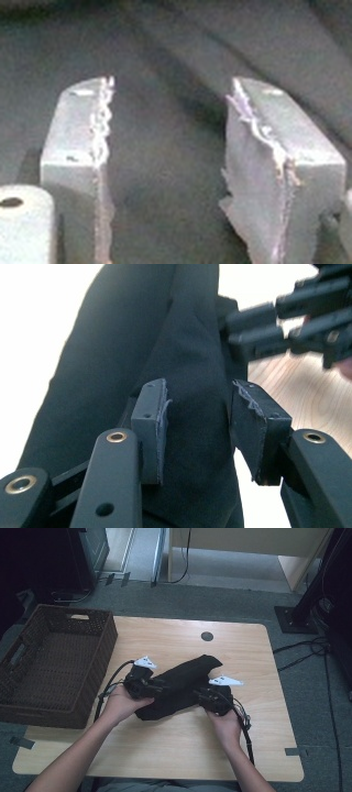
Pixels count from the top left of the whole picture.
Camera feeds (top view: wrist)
Next: pixel (331, 179) or pixel (260, 58), which is closer to the camera?
A: pixel (260, 58) B: pixel (331, 179)
B
How far from pixel (124, 1) is pixel (331, 179)?
A: 4.2 centimetres B: 8.3 centimetres
B
Could you estimate how far pixel (124, 1) is from the camera?
A: 7.0 centimetres B: 1.8 centimetres C: 13.7 centimetres D: 3.5 centimetres
C
If I'm looking through this camera, how far away is pixel (315, 258)?
A: 31.0 centimetres B: 60.9 centimetres C: 8.1 centimetres D: 15.8 centimetres
C
